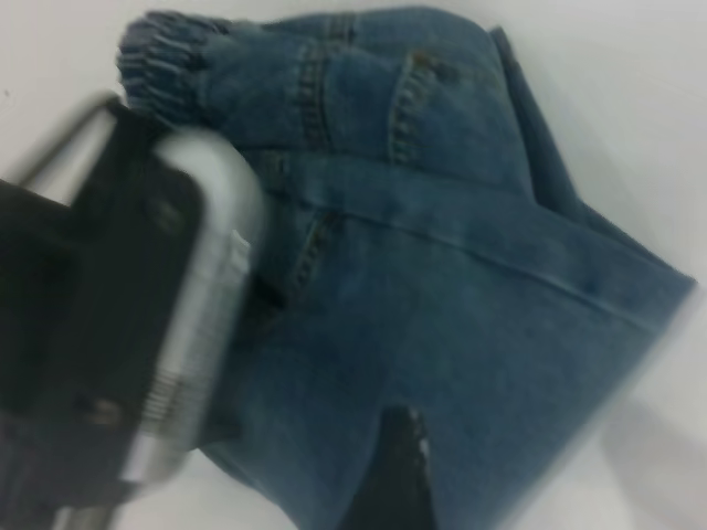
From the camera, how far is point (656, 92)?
11.30 inches

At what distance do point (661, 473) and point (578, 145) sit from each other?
14.0 centimetres

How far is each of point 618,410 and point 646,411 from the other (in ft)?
0.04

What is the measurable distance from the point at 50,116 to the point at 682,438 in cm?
44.4

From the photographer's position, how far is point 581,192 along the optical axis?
0.29 meters

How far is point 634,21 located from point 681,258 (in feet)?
0.36

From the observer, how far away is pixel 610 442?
0.894ft

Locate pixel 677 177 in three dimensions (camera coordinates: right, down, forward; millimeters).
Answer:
(134, -38, 275)

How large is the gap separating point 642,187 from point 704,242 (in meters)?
0.03

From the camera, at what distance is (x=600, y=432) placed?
276 mm

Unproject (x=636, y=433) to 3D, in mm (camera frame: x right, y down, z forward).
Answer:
(114, 64, 268)

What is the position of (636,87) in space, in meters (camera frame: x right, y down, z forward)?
(0.125, -0.079, 0.292)

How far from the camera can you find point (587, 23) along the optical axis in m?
0.31

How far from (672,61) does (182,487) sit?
31.3 cm

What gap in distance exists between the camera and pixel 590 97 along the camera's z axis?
11.91 inches

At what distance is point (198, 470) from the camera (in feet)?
1.17

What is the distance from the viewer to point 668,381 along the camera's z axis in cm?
26.1

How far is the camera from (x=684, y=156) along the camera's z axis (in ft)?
0.91
